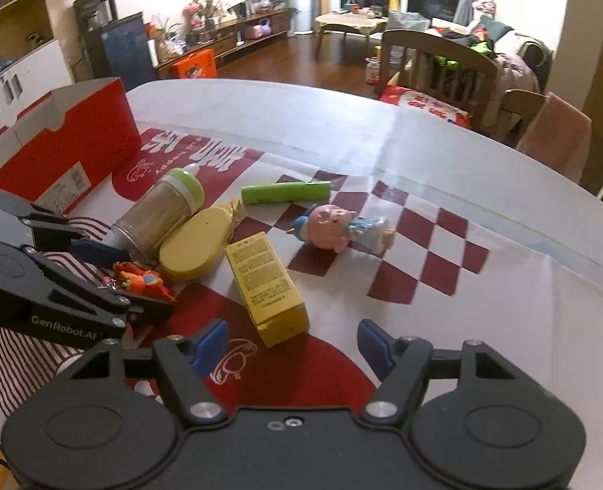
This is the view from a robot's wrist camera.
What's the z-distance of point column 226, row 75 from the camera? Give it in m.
2.52 meters
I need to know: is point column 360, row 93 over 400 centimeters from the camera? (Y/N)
N
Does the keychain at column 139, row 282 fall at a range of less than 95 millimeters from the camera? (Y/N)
N
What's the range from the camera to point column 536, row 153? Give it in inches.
23 inches
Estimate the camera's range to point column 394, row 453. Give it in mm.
41 millimeters
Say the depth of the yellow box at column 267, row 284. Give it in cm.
17 centimeters
